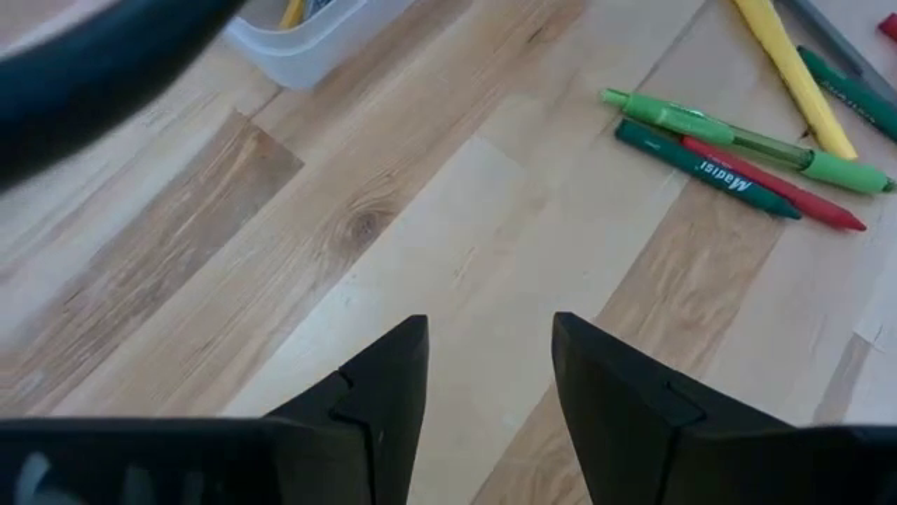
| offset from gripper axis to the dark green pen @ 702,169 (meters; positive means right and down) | [0.100, -0.024] |
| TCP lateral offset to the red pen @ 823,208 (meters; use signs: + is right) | 0.155 |
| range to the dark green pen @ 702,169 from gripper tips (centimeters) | 14.7 |
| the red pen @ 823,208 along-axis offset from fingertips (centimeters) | 9.9 |
